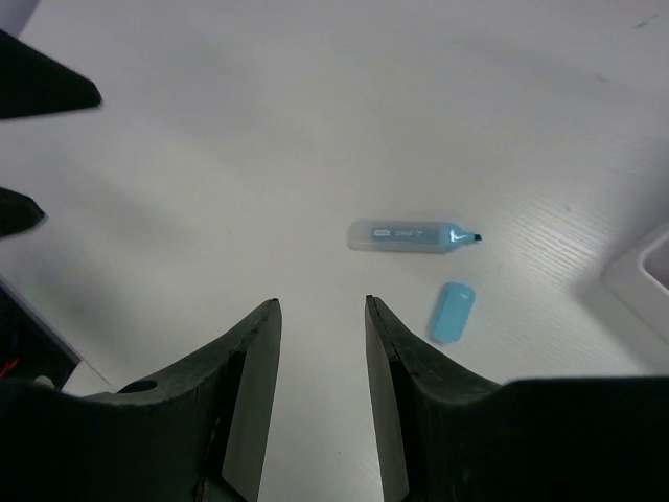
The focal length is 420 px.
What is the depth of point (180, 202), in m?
0.41
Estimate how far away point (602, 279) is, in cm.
29.4
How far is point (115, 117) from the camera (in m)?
0.46
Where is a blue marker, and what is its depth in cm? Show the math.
Pixel: (368, 235)
Edges: (349, 235), (481, 238)
Apparent size = √((481 - 349)² + (238 - 235)²) = 132 px
Actual size ≈ 10.7 cm
Distance from the camera = focal length · actual size / apparent size = 420 · 10.7 / 132 = 34.0 cm
